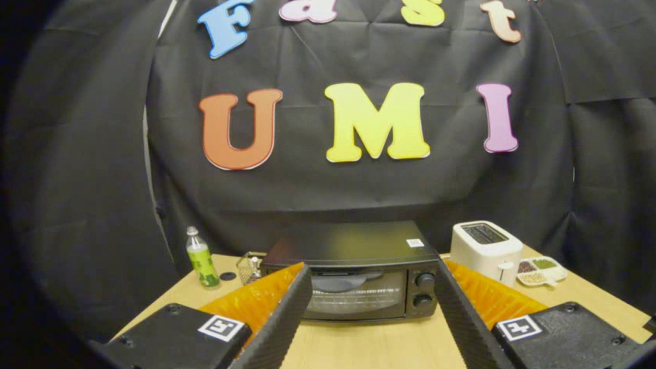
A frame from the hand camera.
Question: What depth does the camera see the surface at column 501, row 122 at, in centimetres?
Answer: 75.2cm

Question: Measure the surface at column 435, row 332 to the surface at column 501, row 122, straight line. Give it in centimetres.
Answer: 82.9cm

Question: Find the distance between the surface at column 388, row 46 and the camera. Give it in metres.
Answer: 0.809m

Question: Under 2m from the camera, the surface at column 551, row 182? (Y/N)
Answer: Y

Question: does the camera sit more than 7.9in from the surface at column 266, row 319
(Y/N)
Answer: N

